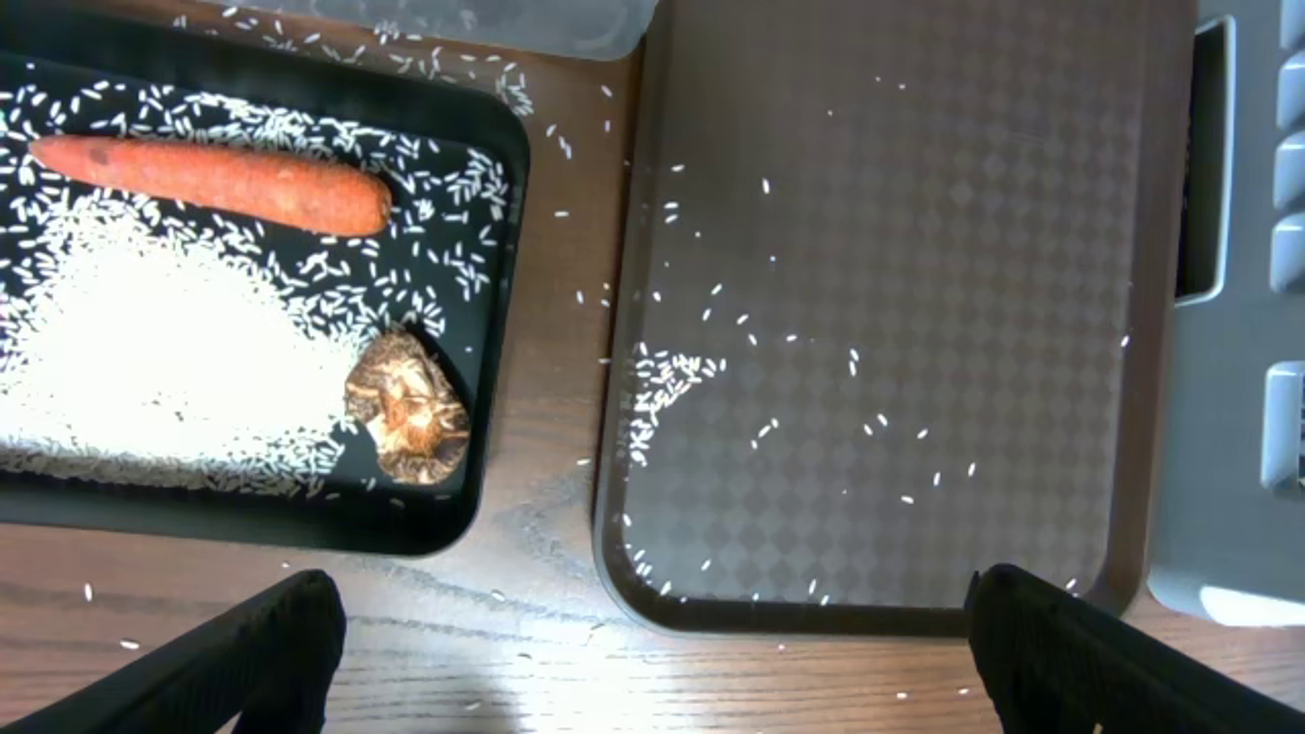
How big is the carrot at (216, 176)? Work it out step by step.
True size ≈ 13.9 cm
Opposite edges: (36, 142), (388, 210)
Size in pixels = √((388 - 36)² + (210 - 142)²) = 359 px
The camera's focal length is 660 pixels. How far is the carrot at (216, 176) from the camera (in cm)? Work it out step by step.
Depth = focal length · true size / size in pixels = 660 · 13.9 / 359 = 25.6 cm
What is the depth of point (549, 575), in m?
0.31
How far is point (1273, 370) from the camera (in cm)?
31.5
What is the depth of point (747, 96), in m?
0.32
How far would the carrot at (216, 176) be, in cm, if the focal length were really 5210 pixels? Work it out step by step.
Depth = focal length · true size / size in pixels = 5210 · 13.9 / 359 = 201.7 cm
